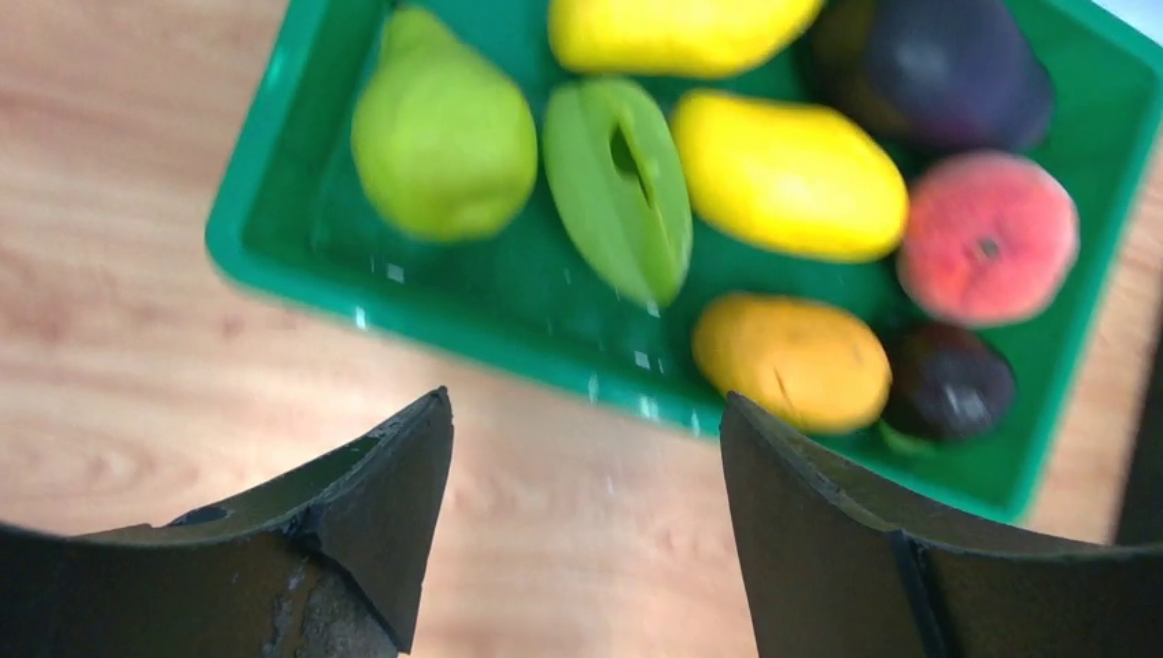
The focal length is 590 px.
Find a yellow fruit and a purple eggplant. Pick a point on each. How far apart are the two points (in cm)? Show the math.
Yellow fruit: at (797, 188), depth ~ 25.2 cm
Purple eggplant: at (926, 67), depth ~ 24.5 cm
Offset across the image ~ 7.2 cm
Depth offset = 25.2 - 24.5 = 0.7 cm
Total distance = sqrt(offset across the image**2 + depth offset**2) = sqrt(7.2**2 + 0.7**2) = 7.2 cm
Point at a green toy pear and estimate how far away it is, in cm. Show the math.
Position in the image: (442, 122)
Edges: (411, 235), (479, 54)
Size in pixels = sqrt((479 - 411)**2 + (235 - 54)**2) = 193 px
Physical size ~ 7.0 cm
Depth = focal length * physical size / size in pixels = 590 * 7.0 / 193 = 21.4 cm
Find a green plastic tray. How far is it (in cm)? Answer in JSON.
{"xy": [502, 300], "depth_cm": 27.7}
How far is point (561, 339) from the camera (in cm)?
27.7
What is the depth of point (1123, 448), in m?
0.38
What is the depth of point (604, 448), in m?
0.29
